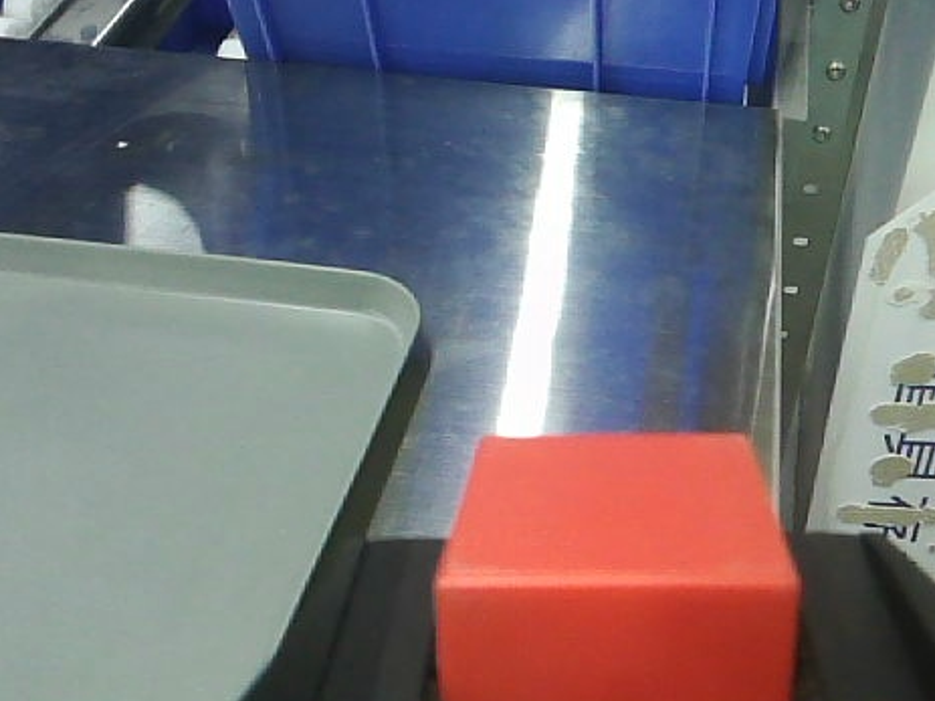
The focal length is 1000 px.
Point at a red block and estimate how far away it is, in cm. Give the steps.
Location: (618, 588)
Edges: (439, 643), (794, 643)
Apparent size = 794 - 439 = 355 px
Physical size ~ 3.2 cm
Distance = focal length * physical size / apparent size = 1000 * 3.2 / 355 = 9.0 cm
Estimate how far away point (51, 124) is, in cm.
53.9
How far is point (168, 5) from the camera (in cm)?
70.0
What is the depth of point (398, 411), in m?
0.38
